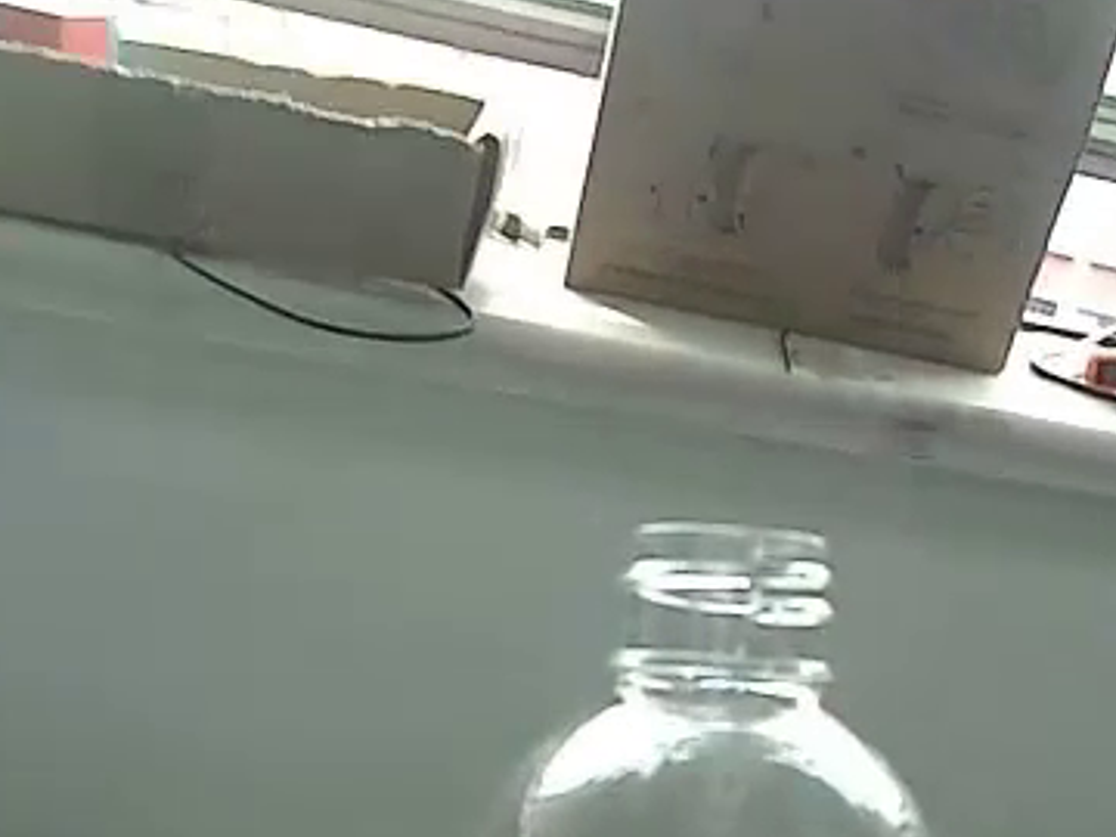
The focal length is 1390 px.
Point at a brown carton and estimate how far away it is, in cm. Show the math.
Position in the image: (869, 113)
Opposite edges: (615, 38), (1086, 134)
Apparent size = √((1086 − 615)² + (134 − 38)²) = 481 px
True size ≈ 17.3 cm
Depth = focal length × true size ÷ apparent size = 1390 × 17.3 ÷ 481 = 50.0 cm
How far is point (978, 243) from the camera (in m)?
0.525
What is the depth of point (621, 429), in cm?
52.0
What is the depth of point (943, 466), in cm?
53.6
